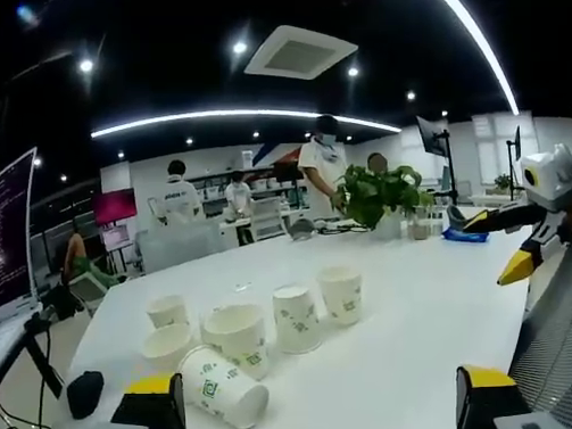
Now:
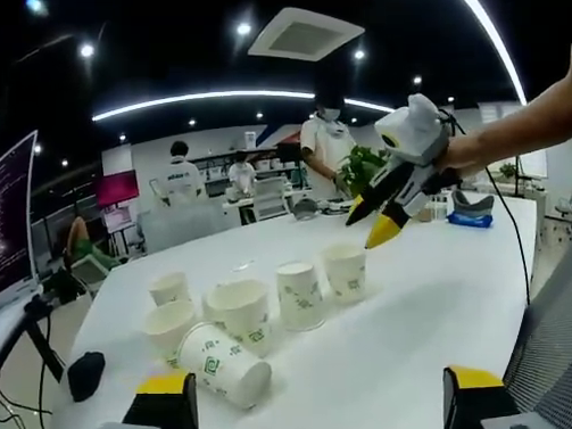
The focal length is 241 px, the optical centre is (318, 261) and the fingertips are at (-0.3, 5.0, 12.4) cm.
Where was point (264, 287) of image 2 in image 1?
[260, 312]
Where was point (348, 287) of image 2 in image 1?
[344, 309]
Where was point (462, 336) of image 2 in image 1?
[460, 351]
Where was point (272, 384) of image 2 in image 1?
[269, 405]
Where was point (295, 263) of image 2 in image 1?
[291, 286]
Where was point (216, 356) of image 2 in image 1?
[214, 379]
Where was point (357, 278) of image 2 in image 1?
[353, 299]
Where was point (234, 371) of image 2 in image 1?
[232, 394]
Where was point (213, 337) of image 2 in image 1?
[210, 360]
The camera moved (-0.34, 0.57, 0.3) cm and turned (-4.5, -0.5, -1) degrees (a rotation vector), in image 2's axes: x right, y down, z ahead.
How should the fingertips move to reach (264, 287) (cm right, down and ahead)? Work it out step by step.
In image 1: (260, 312)
Lens distortion: small
With the camera's turn undone = (260, 312) rotated by (4.5, 0.5, 1) degrees = (262, 291)
Shift in y = 291 - 287 = 4 px, too small to triangulate
Depth by eye ≈ 28.3 cm
Right of the camera ≈ -6.5 cm
Down from the camera ≈ 3.2 cm
From the fingertips = (right, down, depth) - fingertips = (-6.5, 3.2, 28.3) - (-0.3, 5.0, 12.4) = (-6.2, -1.8, 15.9) cm
Between the fingers? no
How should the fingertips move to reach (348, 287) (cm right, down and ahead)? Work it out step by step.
In image 1: (344, 309)
Lens distortion: small
With the camera's turn undone = (344, 309) rotated by (4.5, 0.5, 1) degrees = (345, 290)
Shift in x = 345 - 348 = -3 px, too small to triangulate
Depth by eye ≈ 36.7 cm
Right of the camera = (x - centre x) · depth / focal length = (348 - 318) · 36.7 / 241 = 4.6 cm
Down from the camera = (y - centre y) · depth / focal length = (287 - 261) · 36.7 / 241 = 4.0 cm
From the fingertips = (right, down, depth) - fingertips = (4.6, 4.0, 36.7) - (-0.3, 5.0, 12.4) = (4.9, -1.0, 24.3) cm
Between the fingers? no
